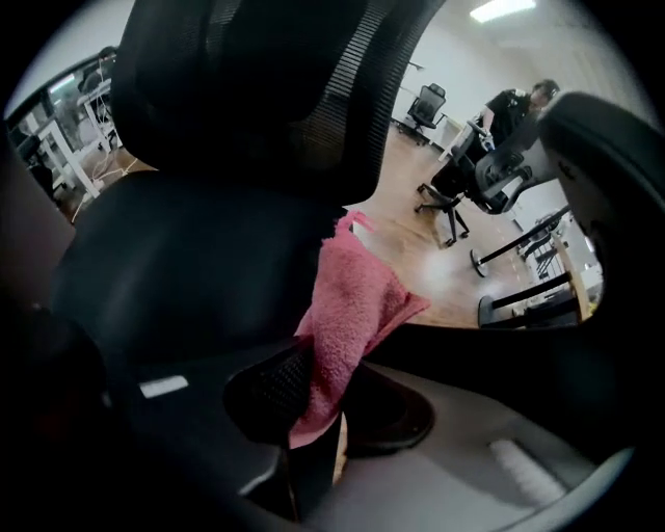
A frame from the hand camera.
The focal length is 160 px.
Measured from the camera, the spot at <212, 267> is 5 inches away.
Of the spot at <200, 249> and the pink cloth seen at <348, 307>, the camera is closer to the pink cloth seen at <348, 307>.
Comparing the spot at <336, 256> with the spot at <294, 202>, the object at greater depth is the spot at <294, 202>.
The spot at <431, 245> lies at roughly 41 inches from the camera.
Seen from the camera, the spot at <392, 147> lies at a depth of 67 inches.
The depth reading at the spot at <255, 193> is 8 inches.
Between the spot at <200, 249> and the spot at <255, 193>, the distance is 4 inches.
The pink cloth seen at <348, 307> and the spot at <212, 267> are 5 inches apart.
